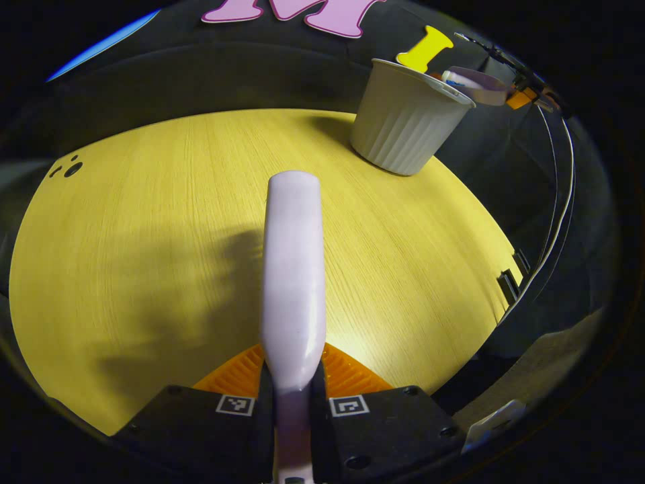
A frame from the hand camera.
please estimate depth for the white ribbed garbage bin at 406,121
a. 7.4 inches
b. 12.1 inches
b. 12.1 inches
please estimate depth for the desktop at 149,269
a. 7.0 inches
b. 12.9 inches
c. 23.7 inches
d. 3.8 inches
a. 7.0 inches
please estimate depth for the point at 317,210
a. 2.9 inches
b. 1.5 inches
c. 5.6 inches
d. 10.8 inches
c. 5.6 inches
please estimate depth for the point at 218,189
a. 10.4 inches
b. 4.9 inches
a. 10.4 inches
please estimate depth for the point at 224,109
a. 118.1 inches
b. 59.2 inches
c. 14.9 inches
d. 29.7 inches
c. 14.9 inches
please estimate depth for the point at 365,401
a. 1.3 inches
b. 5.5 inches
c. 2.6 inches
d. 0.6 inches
c. 2.6 inches
